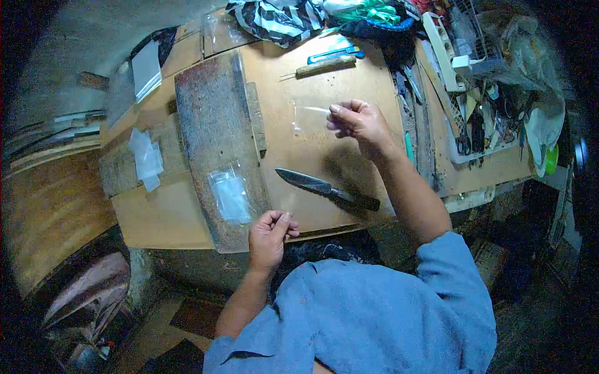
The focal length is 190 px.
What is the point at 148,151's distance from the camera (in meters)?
0.415

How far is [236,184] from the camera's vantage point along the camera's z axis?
407 millimetres

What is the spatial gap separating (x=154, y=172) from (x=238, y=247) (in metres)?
0.318

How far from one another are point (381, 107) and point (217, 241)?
52.8cm

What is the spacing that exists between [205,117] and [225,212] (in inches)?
8.72

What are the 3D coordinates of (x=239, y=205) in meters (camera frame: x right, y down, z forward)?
(-0.122, 0.042, 0.420)

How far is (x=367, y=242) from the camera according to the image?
40.7 centimetres

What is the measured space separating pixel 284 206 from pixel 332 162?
153mm

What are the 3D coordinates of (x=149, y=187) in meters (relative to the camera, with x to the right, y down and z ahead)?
(-0.421, 0.002, 0.449)

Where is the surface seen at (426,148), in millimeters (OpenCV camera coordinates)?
(345, -98, 404)

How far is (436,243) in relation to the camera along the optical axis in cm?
26.1

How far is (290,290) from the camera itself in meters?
0.316

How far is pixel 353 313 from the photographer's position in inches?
8.26

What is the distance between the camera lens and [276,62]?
1.302 feet

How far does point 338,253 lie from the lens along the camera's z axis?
42.8 cm

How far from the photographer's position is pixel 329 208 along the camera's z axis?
1.462ft

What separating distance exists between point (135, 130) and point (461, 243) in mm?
841

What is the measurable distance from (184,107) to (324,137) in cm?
33.6
